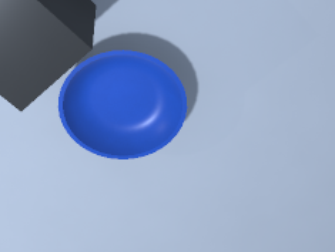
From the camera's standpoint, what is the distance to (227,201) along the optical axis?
1.658 ft

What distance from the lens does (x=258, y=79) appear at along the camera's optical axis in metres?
0.448

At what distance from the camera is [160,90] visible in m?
0.444

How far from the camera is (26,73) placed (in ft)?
1.214

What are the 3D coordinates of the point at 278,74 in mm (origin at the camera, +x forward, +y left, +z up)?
(447, -73, 34)

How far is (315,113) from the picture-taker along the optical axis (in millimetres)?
465

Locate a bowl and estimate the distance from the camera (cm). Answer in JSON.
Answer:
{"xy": [123, 104], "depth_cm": 44.9}

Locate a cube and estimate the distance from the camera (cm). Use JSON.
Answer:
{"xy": [21, 26], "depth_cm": 35.4}

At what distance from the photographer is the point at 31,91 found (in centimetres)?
37.7

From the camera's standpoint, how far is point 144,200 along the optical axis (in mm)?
501

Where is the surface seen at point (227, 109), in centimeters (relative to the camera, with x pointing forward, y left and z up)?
(46.0, -4.0, 1.2)

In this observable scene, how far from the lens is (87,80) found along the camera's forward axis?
0.436 metres
